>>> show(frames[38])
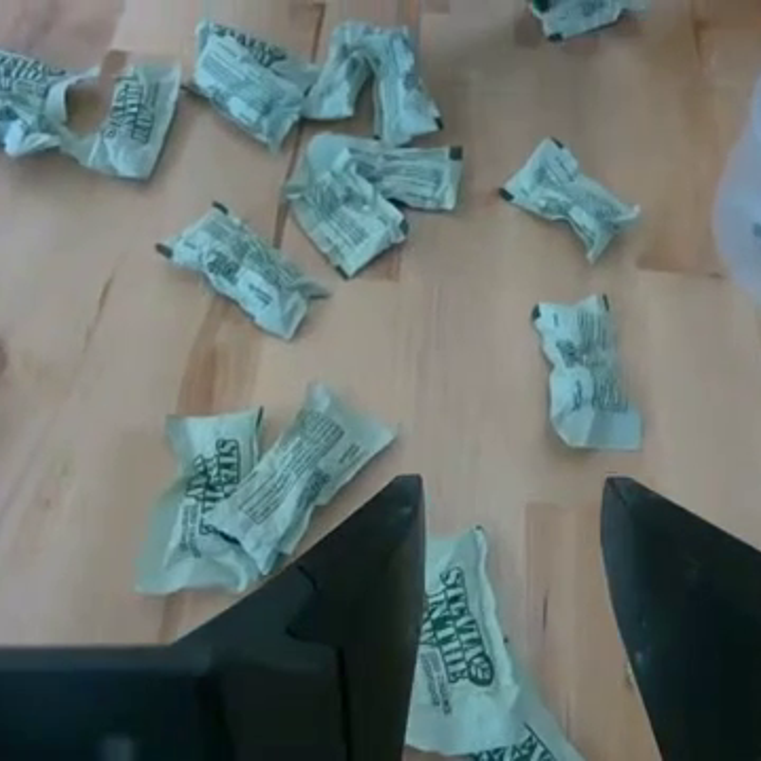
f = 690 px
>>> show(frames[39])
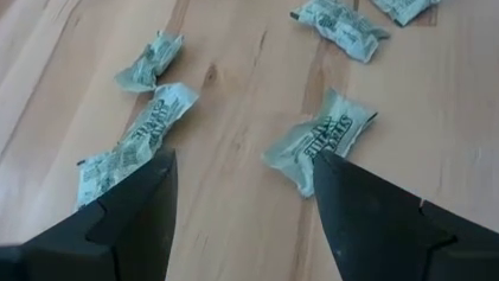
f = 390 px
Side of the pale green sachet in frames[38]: right.
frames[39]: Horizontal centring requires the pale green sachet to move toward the left.
